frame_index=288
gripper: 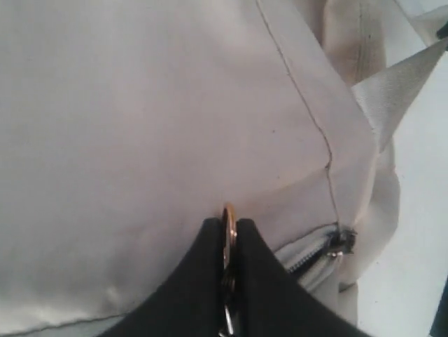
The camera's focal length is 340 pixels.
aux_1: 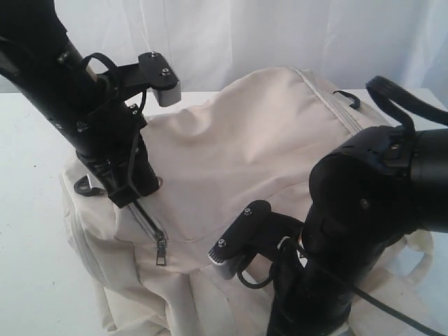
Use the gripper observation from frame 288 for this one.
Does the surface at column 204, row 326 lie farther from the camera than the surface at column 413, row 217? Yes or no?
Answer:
No
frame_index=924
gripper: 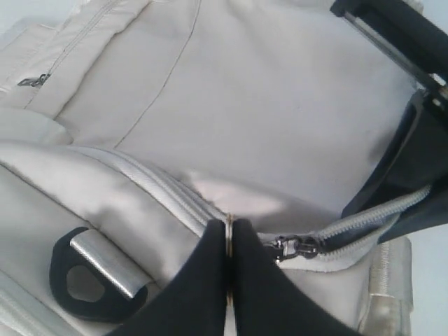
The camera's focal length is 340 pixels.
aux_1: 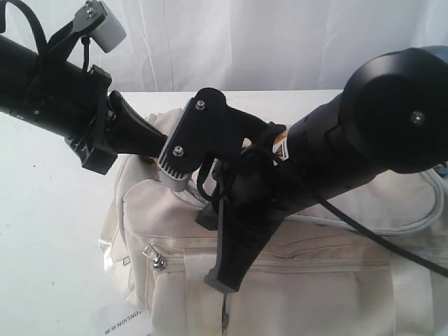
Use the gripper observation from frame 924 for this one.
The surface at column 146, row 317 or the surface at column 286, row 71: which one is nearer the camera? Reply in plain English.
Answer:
The surface at column 146, row 317 is nearer the lens.
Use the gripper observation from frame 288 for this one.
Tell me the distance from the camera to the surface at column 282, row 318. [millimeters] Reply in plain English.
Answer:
The depth is 64 mm.
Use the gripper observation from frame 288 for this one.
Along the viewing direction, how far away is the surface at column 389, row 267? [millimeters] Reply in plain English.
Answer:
It's roughly 296 mm from the lens.
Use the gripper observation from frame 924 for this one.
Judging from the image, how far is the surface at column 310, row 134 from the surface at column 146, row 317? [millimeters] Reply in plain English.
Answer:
roughly 273 mm
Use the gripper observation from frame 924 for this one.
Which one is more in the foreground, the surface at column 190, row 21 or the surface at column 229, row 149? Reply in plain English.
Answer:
Going with the surface at column 229, row 149.
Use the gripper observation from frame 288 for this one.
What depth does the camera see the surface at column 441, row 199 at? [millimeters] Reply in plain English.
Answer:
It's roughly 301 mm from the lens.
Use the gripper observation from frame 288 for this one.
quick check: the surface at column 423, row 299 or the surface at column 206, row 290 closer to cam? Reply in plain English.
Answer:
That's the surface at column 206, row 290.
